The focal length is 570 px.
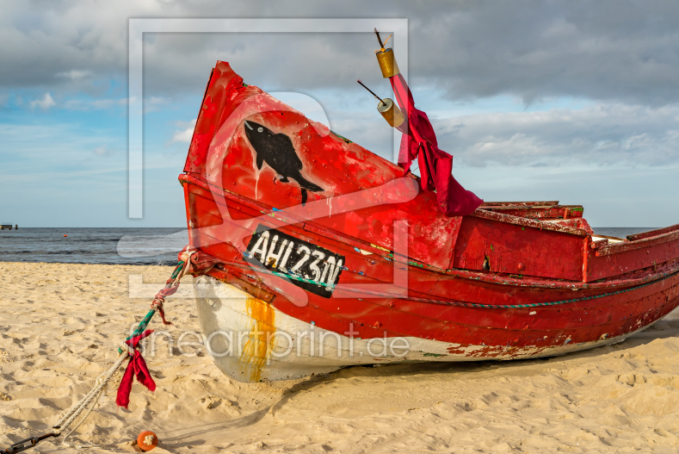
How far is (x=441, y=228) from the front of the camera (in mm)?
4817

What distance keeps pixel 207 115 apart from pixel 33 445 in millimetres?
2646

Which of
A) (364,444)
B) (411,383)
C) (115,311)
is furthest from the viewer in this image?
(115,311)

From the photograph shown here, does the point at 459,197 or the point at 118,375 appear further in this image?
the point at 118,375

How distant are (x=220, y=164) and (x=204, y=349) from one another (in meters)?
3.19

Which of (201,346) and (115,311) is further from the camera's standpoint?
(115,311)

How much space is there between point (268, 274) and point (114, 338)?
137 inches

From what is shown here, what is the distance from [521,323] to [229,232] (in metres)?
2.83

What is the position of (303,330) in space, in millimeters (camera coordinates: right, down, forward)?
(-309, 834, 4694)

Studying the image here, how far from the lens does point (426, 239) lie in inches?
188

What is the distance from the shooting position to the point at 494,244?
5142 mm

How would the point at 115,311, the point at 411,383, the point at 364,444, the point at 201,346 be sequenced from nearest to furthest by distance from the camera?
1. the point at 364,444
2. the point at 411,383
3. the point at 201,346
4. the point at 115,311

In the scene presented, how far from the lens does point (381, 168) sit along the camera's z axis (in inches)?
184

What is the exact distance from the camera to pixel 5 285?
11410 mm

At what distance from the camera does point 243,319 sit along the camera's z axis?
182 inches

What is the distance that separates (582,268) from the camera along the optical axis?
5.83m

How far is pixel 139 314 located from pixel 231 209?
5.07 m

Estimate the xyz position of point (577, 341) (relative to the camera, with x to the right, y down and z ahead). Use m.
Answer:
(2.37, 1.14, 6.22)

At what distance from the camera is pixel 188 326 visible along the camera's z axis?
8.10m

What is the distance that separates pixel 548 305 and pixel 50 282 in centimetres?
1074

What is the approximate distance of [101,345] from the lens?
6.51 metres

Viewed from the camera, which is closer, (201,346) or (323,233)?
(323,233)

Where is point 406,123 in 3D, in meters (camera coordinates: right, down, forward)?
(0.52, -0.83, 4.64)
